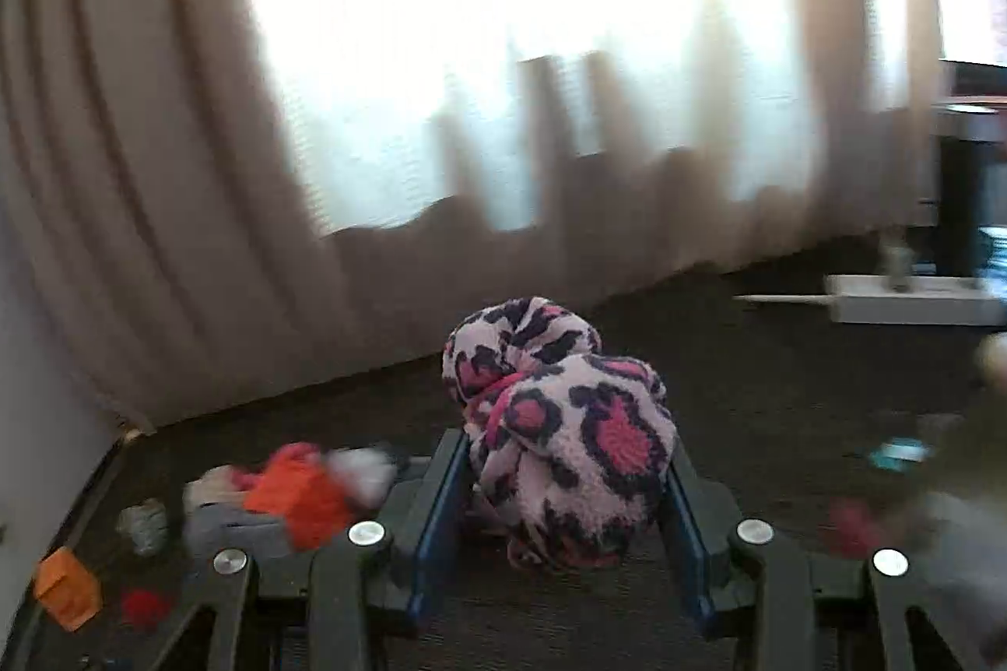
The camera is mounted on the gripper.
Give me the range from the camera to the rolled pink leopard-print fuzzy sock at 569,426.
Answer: About 9.5cm from the camera.
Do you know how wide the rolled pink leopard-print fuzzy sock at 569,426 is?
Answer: Best guess: 4.7cm.
